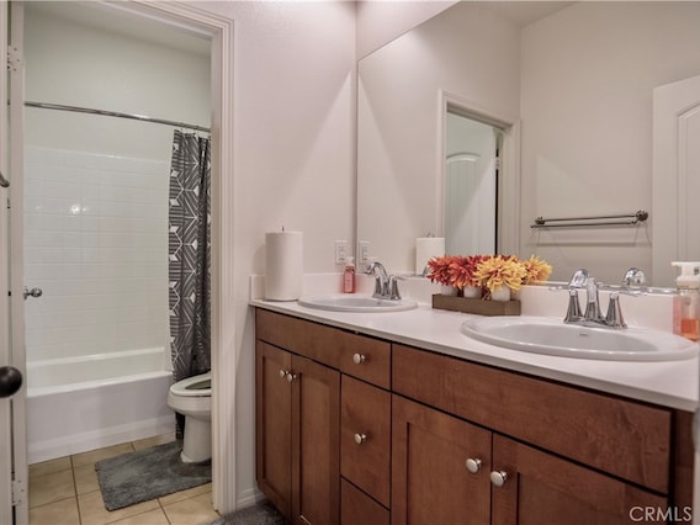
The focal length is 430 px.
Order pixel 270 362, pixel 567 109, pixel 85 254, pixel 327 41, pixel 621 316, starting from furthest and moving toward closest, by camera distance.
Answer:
pixel 85 254 → pixel 327 41 → pixel 270 362 → pixel 567 109 → pixel 621 316

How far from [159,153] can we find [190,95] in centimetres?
46

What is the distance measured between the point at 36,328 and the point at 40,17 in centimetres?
183

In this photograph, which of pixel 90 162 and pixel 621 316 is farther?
pixel 90 162

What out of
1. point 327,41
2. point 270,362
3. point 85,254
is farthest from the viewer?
point 85,254

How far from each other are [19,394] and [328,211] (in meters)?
1.42

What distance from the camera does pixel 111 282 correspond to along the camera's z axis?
278 centimetres

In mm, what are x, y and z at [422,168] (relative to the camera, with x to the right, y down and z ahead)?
(315, -413, 1875)

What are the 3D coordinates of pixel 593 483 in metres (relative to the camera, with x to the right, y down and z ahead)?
(0.40, 0.37, 0.72)

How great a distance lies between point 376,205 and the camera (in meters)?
2.07

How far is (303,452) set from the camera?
148 centimetres

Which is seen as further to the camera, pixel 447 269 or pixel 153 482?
pixel 153 482

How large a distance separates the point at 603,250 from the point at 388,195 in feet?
3.20

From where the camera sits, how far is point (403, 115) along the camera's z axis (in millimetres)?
1960

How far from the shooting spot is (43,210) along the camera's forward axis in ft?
8.44

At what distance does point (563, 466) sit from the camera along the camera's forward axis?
755 millimetres

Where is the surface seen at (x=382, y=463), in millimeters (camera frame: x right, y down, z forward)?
(87, 541, 1145)

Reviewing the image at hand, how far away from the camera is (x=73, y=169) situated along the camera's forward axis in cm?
265

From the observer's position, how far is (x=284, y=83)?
74.9 inches

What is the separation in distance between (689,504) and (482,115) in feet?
4.36

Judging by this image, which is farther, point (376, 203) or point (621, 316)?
point (376, 203)

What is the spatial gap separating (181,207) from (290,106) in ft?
3.23

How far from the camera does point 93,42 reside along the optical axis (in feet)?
8.56
